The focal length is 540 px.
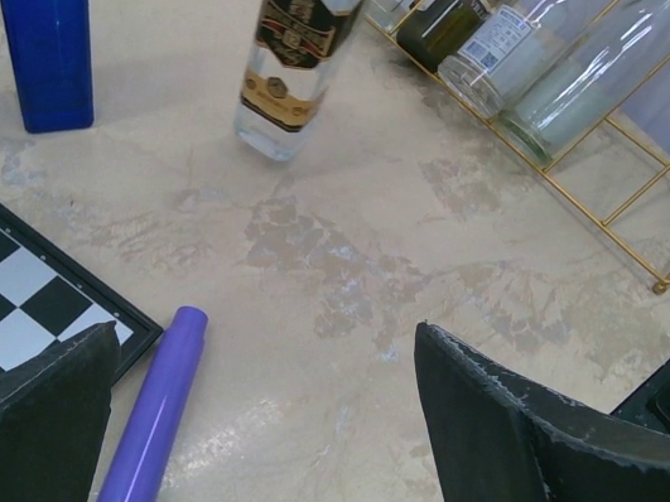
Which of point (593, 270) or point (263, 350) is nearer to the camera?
point (263, 350)

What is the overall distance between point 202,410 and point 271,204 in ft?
0.66

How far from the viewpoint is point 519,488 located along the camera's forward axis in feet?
0.29

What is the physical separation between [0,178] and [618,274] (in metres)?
0.60

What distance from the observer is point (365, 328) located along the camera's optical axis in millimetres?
459

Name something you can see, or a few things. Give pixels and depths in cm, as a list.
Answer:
- purple cylinder (153, 428): 33.2 cm

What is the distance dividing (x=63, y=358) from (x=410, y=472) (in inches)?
13.66

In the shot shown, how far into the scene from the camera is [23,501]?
0.09 meters

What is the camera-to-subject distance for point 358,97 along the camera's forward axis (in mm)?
625

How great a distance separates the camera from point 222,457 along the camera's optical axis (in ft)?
1.20

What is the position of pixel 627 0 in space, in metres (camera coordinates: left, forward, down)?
(-0.320, 0.611, -0.275)

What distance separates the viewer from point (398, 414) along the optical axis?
1.398ft

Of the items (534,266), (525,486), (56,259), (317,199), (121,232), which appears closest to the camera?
(525,486)

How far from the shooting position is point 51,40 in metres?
0.39

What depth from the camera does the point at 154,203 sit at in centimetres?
46.0

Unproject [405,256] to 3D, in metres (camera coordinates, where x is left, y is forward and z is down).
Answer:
(-0.065, 0.516, 0.005)

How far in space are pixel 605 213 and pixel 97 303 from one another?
1.826 ft

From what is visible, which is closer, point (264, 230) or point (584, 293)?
point (264, 230)
